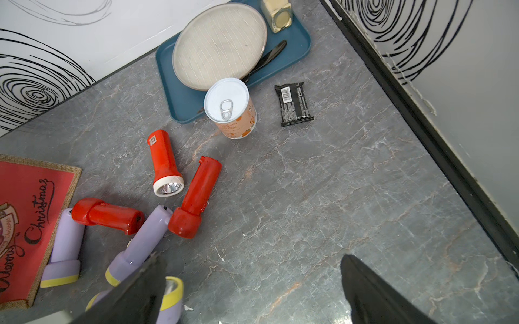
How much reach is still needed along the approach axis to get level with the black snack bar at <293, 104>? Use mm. 256
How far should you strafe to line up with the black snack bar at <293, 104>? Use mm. 65 right
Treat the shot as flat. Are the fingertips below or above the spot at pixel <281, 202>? below
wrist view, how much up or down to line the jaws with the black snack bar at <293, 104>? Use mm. 31 up
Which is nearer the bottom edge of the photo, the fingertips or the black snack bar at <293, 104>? the fingertips
